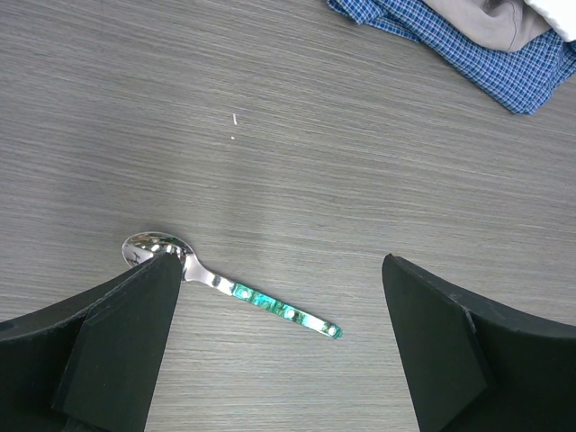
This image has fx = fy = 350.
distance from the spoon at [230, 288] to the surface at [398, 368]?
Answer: I'd say 194 millimeters.
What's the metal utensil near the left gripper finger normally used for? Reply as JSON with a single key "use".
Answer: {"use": "scooping, stirring or eating food"}
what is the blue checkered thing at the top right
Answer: It's a piece of fabric with a small blue check pattern.
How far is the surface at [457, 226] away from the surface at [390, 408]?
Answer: They're about 204 millimeters apart.
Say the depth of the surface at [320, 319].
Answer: It's about 341 millimeters away.
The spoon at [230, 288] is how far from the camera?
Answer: Approximately 316 millimeters.
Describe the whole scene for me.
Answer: A gray wood-grain surface is seen from above, with two dark gripper fingers reaching in from the bottom corners. A shiny metal spoon with a green and white patterned handle lies at the lower left. At the top right there is some bunched cloth, part blue checkered and part plain gray, with something white at the corner.
